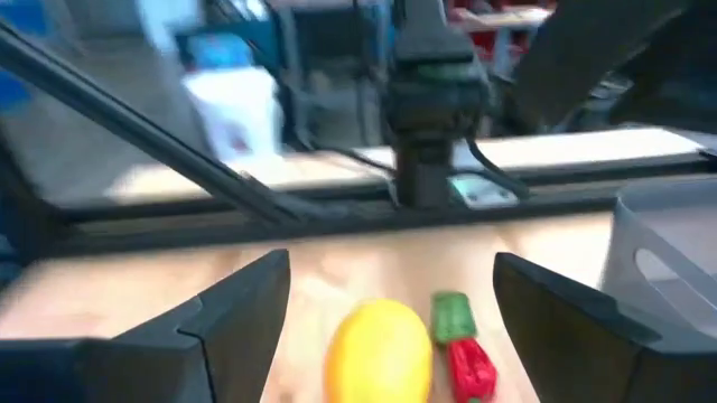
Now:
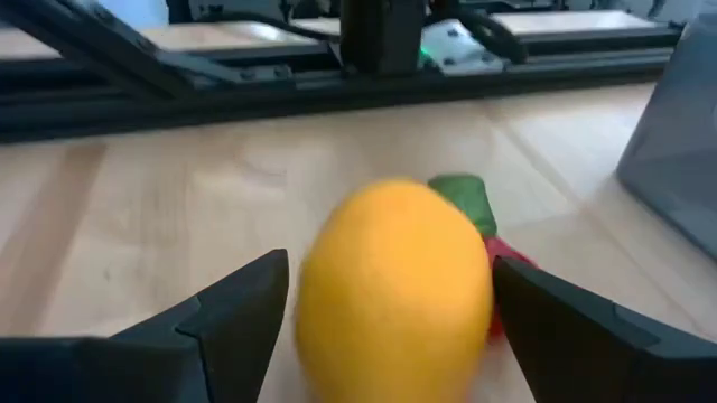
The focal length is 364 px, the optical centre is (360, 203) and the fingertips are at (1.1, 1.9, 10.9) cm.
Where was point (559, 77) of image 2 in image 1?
[561, 207]
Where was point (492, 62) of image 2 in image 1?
[508, 197]
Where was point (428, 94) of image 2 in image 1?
[459, 219]
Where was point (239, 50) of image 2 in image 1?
[324, 188]
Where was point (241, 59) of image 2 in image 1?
[324, 196]
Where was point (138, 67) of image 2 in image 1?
[259, 205]
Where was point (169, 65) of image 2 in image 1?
[280, 205]
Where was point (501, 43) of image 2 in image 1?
[513, 184]
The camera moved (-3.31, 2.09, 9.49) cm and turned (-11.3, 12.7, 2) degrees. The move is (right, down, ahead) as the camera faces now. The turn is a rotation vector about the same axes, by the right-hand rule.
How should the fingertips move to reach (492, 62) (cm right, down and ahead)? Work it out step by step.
In image 1: (508, 197)
Lens distortion: small
With the camera's turn undone = (508, 197) rotated by (11.3, -12.7, -2) degrees = (421, 123)
Parallax in x = 421 - 492 = -71 px
Pixels from centre = 421 - 360 = 61 px
Depth = (focal length × move right - pixels from centre × move ahead) / parallax = (364 × (-3.31) - 61 × 9.49) / (-71) = (-1204.84 - 578.89) / (-71) = -1783.73 / (-71) = 25.1 cm
Right of the camera = (x - centre x) × depth / focal length = (492 - 360) × 25.1 / 364 = 9.1 cm
Down from the camera = (y - centre y) × depth / focal length = (62 - 203) × 25.1 / 364 = -9.7 cm
Offset = (right, down, depth) - fingertips = (9.1, -9.7, 25.1) - (1.1, 1.9, 10.9) = (8.0, -11.6, 14.2) cm
Would closing now pinch that exact spot? no
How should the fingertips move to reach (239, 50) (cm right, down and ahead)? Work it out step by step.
In image 1: (324, 188)
Lens distortion: small
With the camera's turn undone = (324, 188) rotated by (11.3, -12.7, -2) degrees = (235, 115)
Parallax in y = 115 - 50 = 65 px
Pixels from centre = 115 - 203 = -88 px
Depth = (focal length × move down - pixels from centre × move ahead) / parallax = (364 × 2.09 - (-88) × 9.49) / 65 = (760.76 - (-835.12)) / 65 = 1595.88 / 65 = 24.6 cm
Right of the camera = (x - centre x) × depth / focal length = (239 - 360) × 24.6 / 364 = -8.2 cm
Down from the camera = (y - centre y) × depth / focal length = (50 - 203) × 24.6 / 364 = -10.3 cm
Offset = (right, down, depth) - fingertips = (-8.2, -10.3, 24.6) - (1.1, 1.9, 10.9) = (-9.3, -12.2, 13.7) cm
Would closing now pinch that exact spot? no
